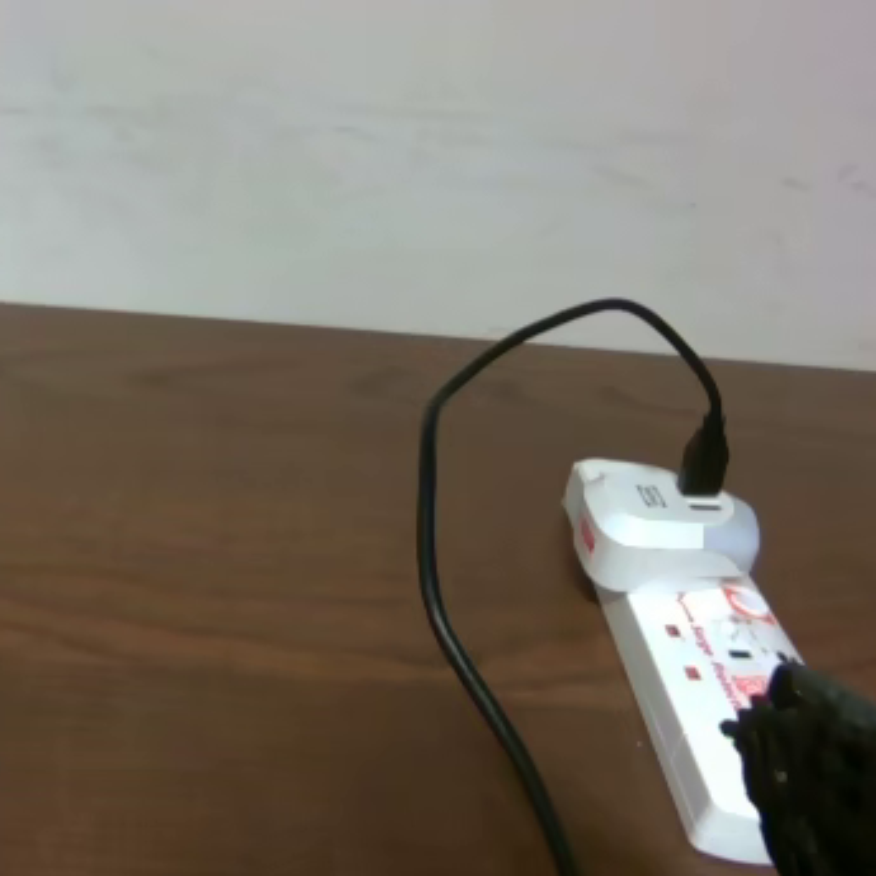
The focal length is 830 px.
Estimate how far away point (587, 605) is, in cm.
36.7
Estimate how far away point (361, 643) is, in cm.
34.1
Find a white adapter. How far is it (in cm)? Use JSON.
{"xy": [666, 547], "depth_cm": 33.1}
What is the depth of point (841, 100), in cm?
53.4
